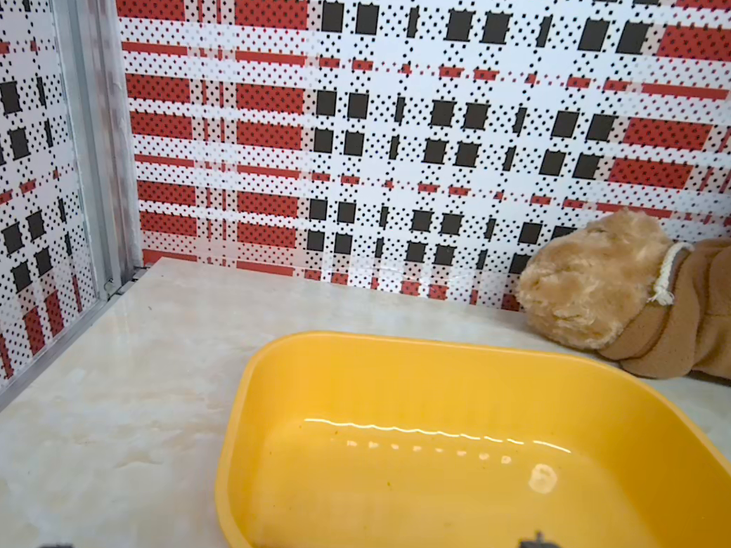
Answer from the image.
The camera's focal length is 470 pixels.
Pixel (645, 30) lies at roughly 441 millimeters from the camera.
The distance from the camera to pixel (296, 418) comes out to 319 millimeters.
The direct distance between pixel (645, 30) and pixel (296, 418) works out to 409 millimeters.
